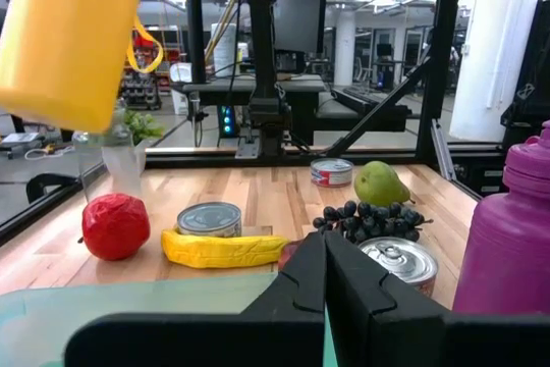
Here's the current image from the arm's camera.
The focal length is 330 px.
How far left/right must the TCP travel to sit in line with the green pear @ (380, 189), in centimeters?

right: 12.5 cm

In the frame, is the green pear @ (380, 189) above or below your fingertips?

above

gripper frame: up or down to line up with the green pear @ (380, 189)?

down

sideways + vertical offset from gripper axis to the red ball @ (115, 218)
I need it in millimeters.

left: 219 mm, down: 109 mm

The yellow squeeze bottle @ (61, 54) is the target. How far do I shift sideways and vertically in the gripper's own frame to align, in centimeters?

left: 16.2 cm, up: 6.4 cm

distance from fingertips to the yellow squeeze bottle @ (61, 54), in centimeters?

21.9 cm

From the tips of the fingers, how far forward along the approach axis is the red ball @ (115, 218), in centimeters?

24.8 cm

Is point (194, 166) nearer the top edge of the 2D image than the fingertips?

yes

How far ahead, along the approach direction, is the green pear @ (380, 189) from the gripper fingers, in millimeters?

396 mm

